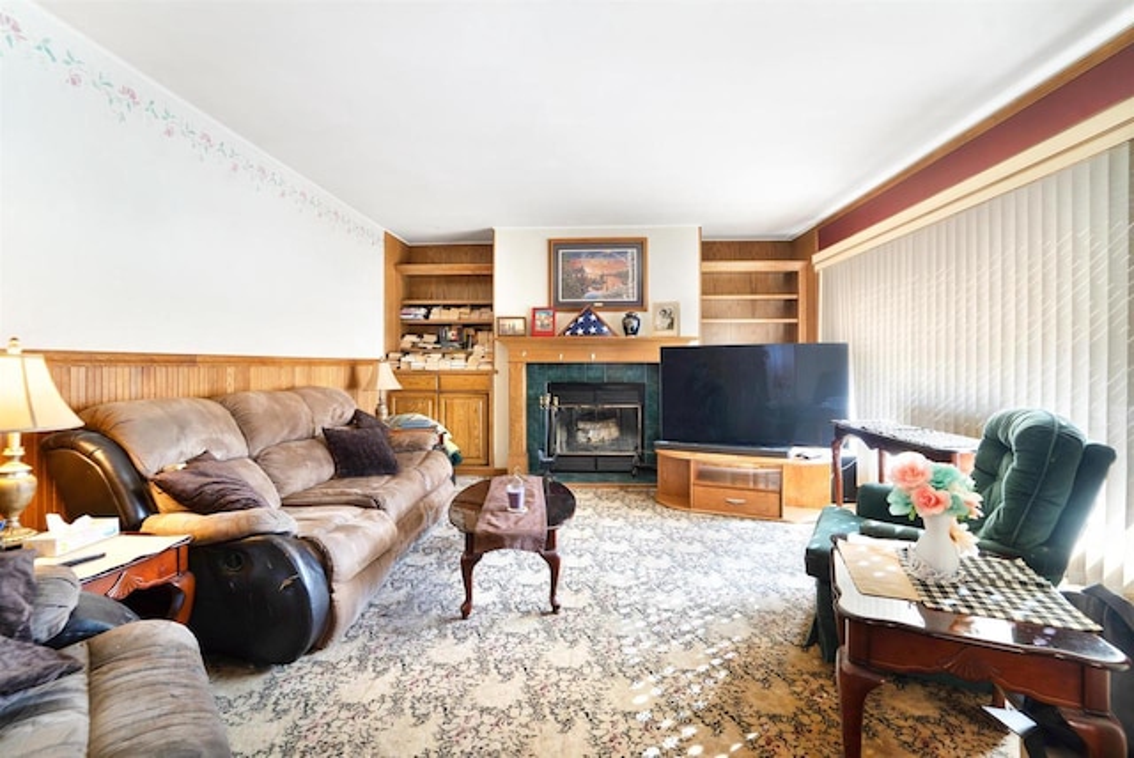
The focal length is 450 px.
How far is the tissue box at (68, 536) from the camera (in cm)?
160.7
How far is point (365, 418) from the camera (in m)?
3.562
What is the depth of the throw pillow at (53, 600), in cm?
122.5
